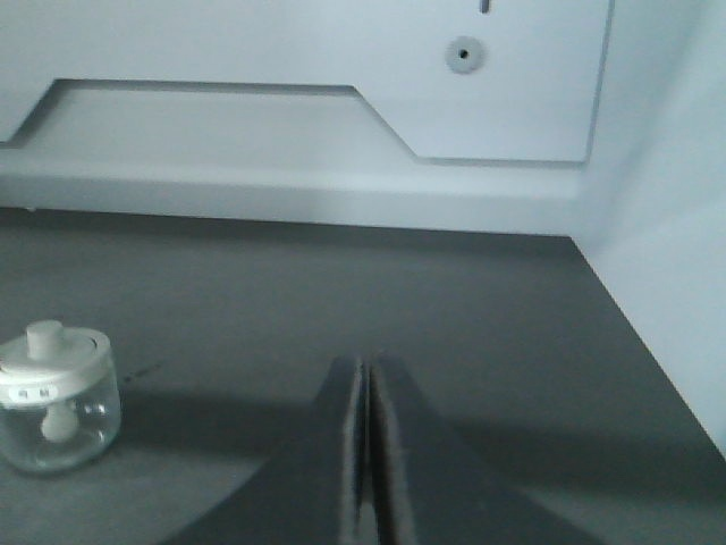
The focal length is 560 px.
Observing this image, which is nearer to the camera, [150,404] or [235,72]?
[150,404]

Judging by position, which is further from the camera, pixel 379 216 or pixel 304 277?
pixel 379 216

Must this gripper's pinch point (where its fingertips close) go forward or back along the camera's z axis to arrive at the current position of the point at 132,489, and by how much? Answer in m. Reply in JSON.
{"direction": "forward", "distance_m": 0.270}

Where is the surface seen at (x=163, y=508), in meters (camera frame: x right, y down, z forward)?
(-0.132, 0.169, 0.376)

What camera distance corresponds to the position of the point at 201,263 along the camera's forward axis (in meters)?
0.803

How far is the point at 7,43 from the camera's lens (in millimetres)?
955

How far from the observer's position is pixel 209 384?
51.3cm

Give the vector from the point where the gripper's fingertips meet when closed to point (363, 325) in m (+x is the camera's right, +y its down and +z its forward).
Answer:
(0.002, 0.050, 0.507)

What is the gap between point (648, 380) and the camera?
527 millimetres

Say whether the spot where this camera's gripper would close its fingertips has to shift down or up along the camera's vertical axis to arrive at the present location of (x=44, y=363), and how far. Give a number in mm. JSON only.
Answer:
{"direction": "down", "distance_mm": 45}

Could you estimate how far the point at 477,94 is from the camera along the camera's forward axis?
869 mm

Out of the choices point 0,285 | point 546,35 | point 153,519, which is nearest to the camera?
point 153,519

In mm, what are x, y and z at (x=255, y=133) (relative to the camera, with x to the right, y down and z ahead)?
(-183, -209, 967)

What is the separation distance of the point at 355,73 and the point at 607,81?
1.226 ft

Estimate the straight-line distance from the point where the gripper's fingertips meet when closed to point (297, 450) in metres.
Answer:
0.042

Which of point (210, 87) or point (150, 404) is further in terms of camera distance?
point (210, 87)

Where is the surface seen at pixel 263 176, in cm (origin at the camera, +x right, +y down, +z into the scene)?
(-17.5, -13.8, 99.4)

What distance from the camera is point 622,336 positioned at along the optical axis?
1.999 feet

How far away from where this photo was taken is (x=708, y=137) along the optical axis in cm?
51.4

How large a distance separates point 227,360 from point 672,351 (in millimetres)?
427

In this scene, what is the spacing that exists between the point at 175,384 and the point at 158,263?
33.1 centimetres

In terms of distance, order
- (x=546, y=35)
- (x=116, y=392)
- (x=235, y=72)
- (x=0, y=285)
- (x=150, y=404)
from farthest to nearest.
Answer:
1. (x=235, y=72)
2. (x=546, y=35)
3. (x=0, y=285)
4. (x=150, y=404)
5. (x=116, y=392)

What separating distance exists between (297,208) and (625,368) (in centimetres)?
62.1

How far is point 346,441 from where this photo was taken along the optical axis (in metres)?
0.082

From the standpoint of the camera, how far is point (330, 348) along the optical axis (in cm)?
57.8

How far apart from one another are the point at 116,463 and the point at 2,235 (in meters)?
0.677

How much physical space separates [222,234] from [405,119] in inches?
13.96
